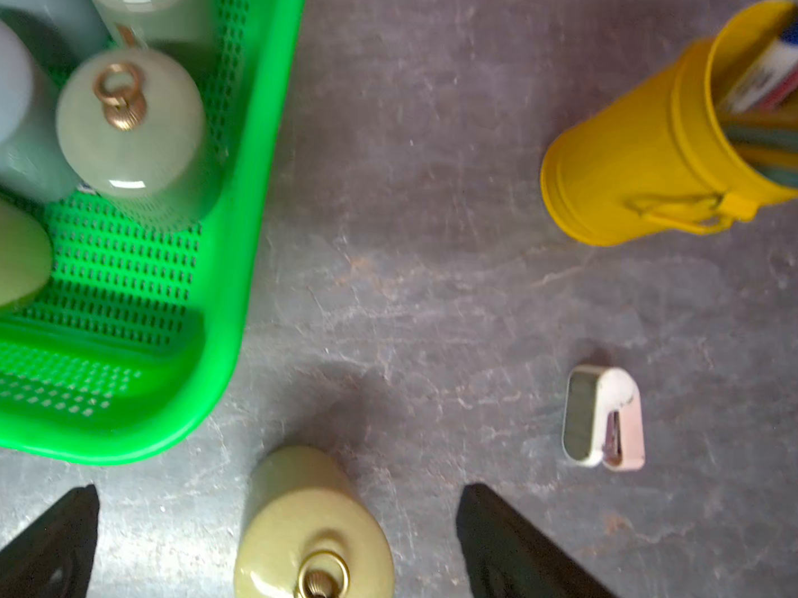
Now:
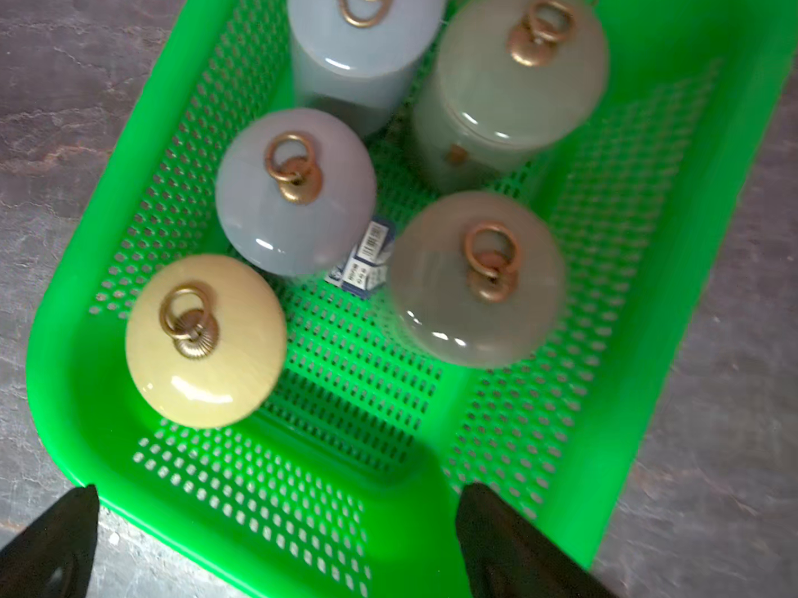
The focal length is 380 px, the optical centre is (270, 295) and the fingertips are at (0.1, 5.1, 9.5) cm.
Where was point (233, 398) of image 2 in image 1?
out of view
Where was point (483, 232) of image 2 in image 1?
[109, 71]
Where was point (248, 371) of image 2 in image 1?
out of view
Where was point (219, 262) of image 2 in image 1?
out of view
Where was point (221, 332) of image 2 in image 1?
out of view
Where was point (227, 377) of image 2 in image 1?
out of view
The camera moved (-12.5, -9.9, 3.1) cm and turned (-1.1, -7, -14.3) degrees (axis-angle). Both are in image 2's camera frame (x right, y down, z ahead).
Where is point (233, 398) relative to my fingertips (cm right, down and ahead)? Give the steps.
In image 1: out of view, so can't triangulate
Depth by eye ≈ 17.6 cm
Right of the camera ≈ -1.7 cm
Down from the camera ≈ 4.5 cm
From the fingertips = (right, down, depth) - fingertips = (-1.7, 4.5, 17.6) - (0.1, 5.1, 9.5) = (-1.8, -0.6, 8.1) cm
Between the fingers? no
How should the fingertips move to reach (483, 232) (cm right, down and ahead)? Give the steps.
In image 1: (109, 71)
Lens distortion: small
With the camera's turn undone = (109, 71) rotated by (1.1, 7, 14.3) degrees = (218, 42)
Disparity in x = 218 - 483 = -265 px
Pixels from centre = 218 - 270 = -52 px
Depth = (focal length · move right - pixels from centre · move ahead) / disparity = (380 · (-12.5) - (-52) · 3.1) / (-265) = (-4750 - (-161.2)) / (-265) = -4588.8 / (-265) = 17.3 cm
Right of the camera ≈ 9.7 cm
Down from the camera ≈ -2.7 cm
From the fingertips = (right, down, depth) - fingertips = (9.7, -2.7, 17.3) - (0.1, 5.1, 9.5) = (9.6, -7.8, 7.8) cm
Between the fingers? no
